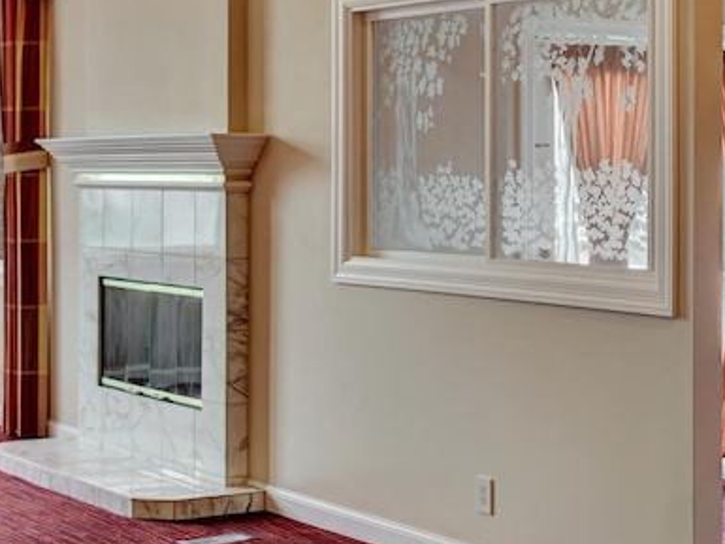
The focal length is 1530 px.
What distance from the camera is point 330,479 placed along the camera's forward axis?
5.72 meters

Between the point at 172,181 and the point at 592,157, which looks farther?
the point at 172,181

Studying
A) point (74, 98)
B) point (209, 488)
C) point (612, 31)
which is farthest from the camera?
point (74, 98)

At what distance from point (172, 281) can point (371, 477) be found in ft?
4.57

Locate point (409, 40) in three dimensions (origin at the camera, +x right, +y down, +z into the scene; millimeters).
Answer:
(165, -813, 5385)

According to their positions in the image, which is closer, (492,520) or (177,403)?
(492,520)

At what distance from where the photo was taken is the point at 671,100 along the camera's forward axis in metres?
4.34

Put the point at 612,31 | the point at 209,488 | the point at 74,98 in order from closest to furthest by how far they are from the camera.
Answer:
the point at 612,31
the point at 209,488
the point at 74,98

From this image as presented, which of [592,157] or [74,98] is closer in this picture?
[592,157]

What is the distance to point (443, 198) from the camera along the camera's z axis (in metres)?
5.25

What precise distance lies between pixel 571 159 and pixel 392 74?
3.12ft

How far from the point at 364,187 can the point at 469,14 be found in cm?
80

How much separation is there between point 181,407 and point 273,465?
1.83 feet

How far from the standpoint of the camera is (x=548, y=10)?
479 centimetres

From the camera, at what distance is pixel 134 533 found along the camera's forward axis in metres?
5.65

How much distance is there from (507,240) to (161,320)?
6.78ft

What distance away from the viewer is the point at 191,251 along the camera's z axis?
20.5 feet

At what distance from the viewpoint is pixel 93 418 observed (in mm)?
6959

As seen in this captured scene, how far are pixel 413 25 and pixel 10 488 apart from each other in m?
2.66

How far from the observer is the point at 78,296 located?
7.24 metres

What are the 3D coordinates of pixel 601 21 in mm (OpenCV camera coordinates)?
(716, -751, 4621)

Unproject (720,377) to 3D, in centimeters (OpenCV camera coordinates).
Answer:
(101, 30, 439)

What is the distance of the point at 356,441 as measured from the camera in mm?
5576
